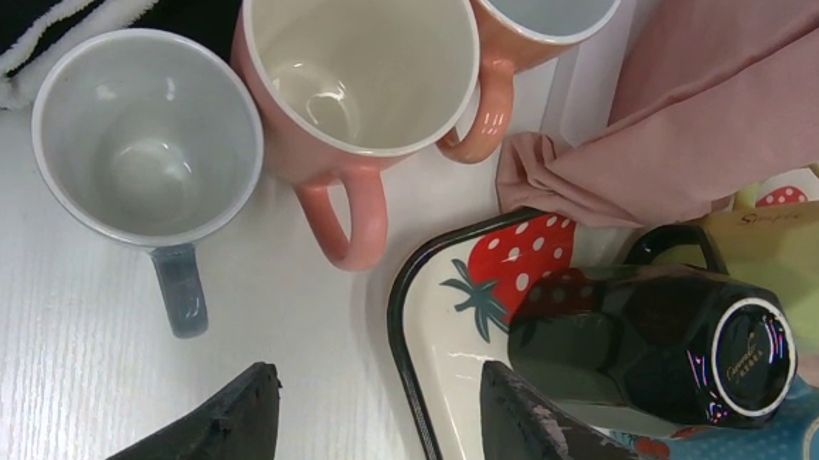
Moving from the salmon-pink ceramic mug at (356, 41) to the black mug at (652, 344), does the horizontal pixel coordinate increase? yes
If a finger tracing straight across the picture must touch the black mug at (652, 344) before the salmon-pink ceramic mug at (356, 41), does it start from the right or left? right
